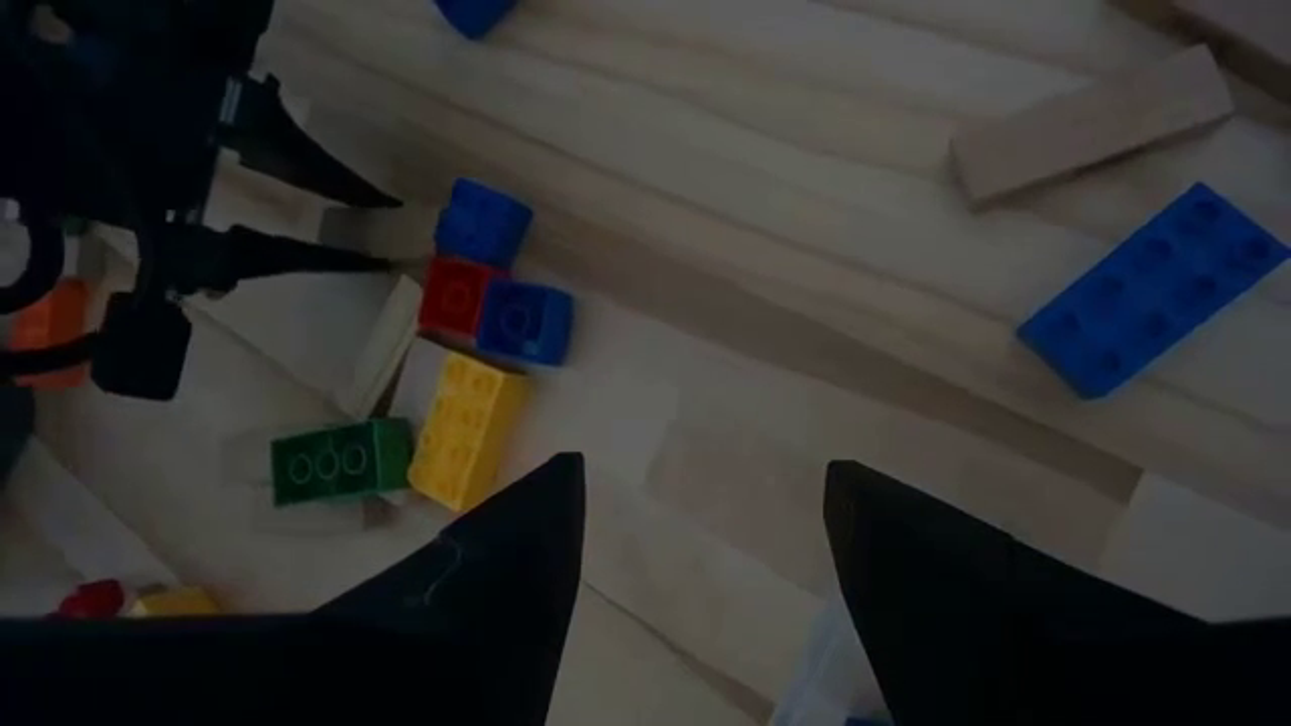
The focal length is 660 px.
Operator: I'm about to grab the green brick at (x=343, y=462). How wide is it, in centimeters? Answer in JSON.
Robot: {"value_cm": 3.0}
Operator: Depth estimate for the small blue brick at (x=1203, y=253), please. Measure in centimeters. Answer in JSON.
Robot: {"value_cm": 19.2}
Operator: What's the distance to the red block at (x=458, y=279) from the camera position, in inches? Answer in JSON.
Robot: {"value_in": 11.3}
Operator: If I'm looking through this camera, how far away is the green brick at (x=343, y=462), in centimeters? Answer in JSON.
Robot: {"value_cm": 28.6}
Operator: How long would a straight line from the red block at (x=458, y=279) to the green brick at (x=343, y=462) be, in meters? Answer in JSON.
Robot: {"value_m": 0.095}
